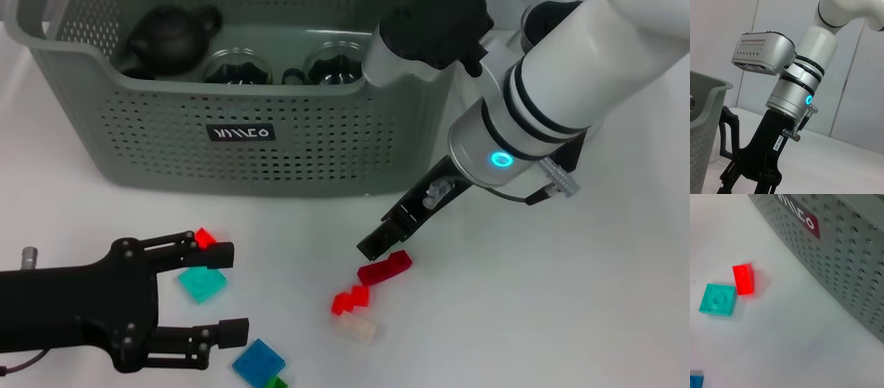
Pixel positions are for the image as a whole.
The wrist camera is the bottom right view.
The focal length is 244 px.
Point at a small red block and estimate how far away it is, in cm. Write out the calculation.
Pixel: (743, 278)
Opposite edges: (742, 264), (747, 294)
Size in the image = sqrt((747 - 742)^2 + (294 - 264)^2) = 30 px
Physical size ≈ 3.2 cm
Depth = focal length * physical size / size in the image = 244 * 3.2 / 30 = 26.0 cm
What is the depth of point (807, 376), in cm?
22.4
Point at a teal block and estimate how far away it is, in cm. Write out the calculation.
Pixel: (717, 299)
Opposite edges: (715, 315), (720, 284)
Size in the image = sqrt((720 - 715)^2 + (315 - 284)^2) = 31 px
Physical size ≈ 3.3 cm
Depth = focal length * physical size / size in the image = 244 * 3.3 / 31 = 26.0 cm
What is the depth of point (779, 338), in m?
0.241
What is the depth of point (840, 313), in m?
0.244
